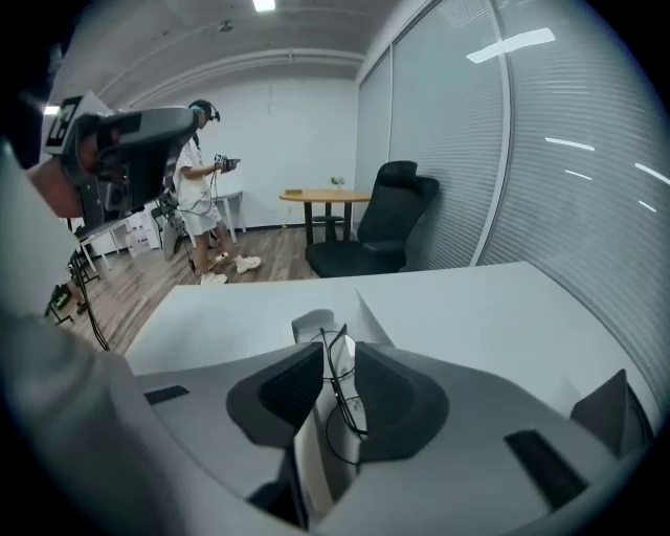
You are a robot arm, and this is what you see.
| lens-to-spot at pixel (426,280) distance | 273 mm. |
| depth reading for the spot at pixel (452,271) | 300 mm. |
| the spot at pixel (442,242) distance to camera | 837 mm. |
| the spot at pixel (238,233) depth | 2523 mm. |
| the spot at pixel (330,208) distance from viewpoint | 1846 mm. |
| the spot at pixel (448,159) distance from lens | 670 mm. |
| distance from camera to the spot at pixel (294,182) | 2294 mm. |
